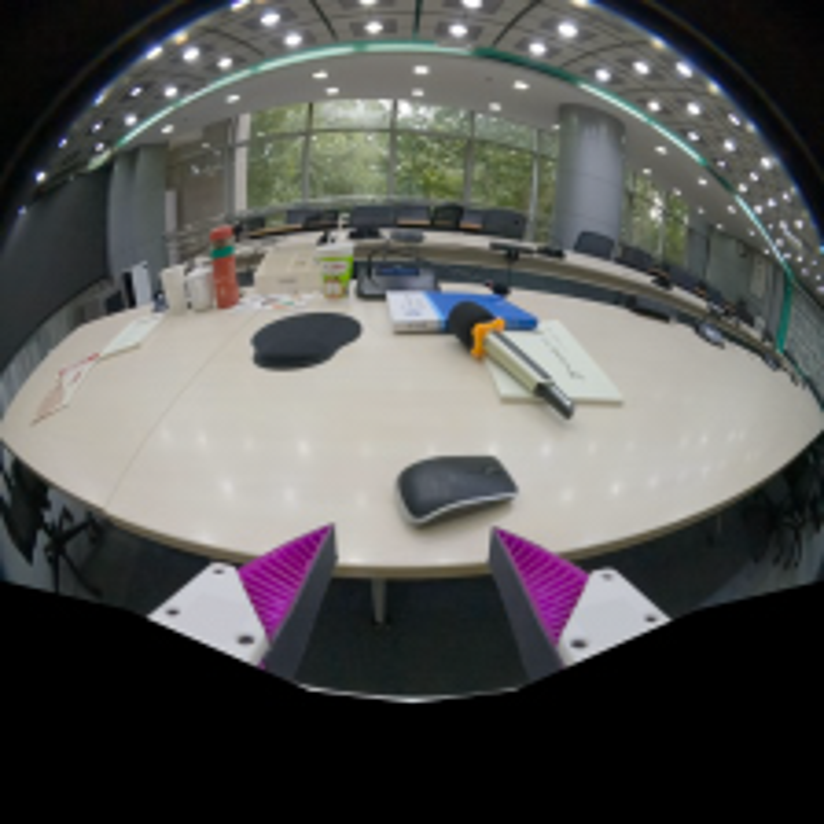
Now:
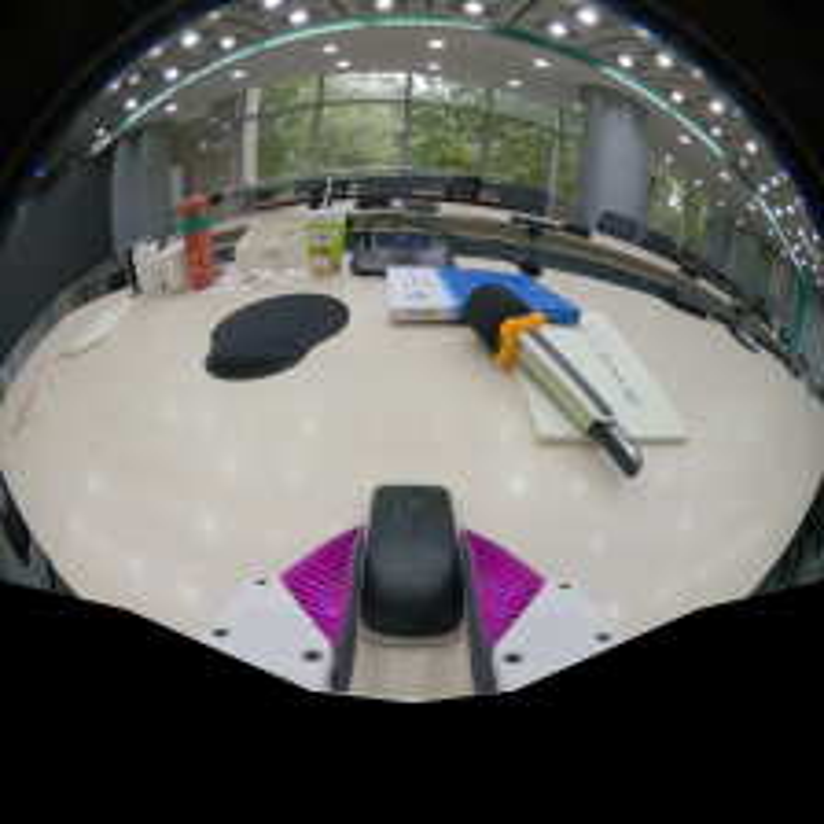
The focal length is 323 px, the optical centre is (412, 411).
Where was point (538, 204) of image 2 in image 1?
[517, 229]
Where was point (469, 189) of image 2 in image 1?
[451, 217]
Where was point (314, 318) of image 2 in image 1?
[335, 329]
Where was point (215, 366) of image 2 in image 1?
[265, 360]
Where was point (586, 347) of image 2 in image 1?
[541, 344]
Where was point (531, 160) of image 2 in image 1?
[512, 182]
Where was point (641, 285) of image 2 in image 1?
[612, 298]
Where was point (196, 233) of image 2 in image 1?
[225, 258]
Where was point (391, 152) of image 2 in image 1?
[376, 178]
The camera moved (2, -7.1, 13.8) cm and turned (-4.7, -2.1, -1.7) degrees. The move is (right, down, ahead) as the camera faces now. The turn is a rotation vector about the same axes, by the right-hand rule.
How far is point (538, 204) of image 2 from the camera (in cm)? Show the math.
Match in image 1: (517, 229)
Lens distortion: too large to triangulate
Depth ≈ 239.4 cm
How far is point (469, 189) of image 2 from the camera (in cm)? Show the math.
Match in image 1: (451, 217)
Lens distortion: too large to triangulate
Depth ≈ 235.6 cm
